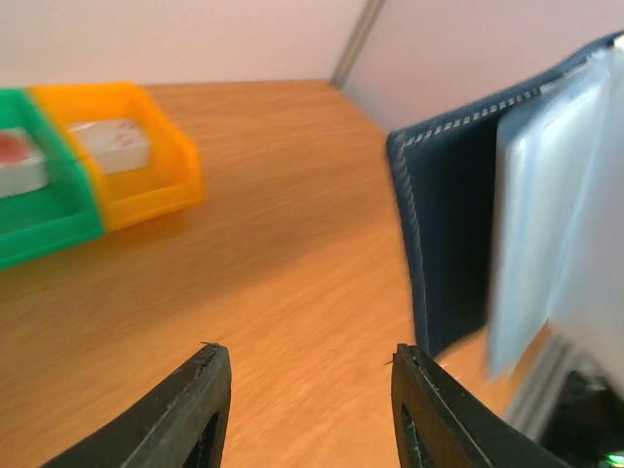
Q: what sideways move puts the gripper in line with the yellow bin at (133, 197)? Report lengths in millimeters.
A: Roughly 190 millimeters to the left for the yellow bin at (133, 197).
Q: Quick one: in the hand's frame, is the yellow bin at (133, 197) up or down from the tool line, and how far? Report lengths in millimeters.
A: The up/down offset of the yellow bin at (133, 197) from the tool axis, in gripper coordinates, is 70 millimeters down.
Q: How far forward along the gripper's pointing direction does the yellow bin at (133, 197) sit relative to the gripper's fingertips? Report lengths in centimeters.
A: Roughly 30.0 centimeters.
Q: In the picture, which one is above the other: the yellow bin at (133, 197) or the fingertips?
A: The yellow bin at (133, 197) appears above the fingertips in the picture.
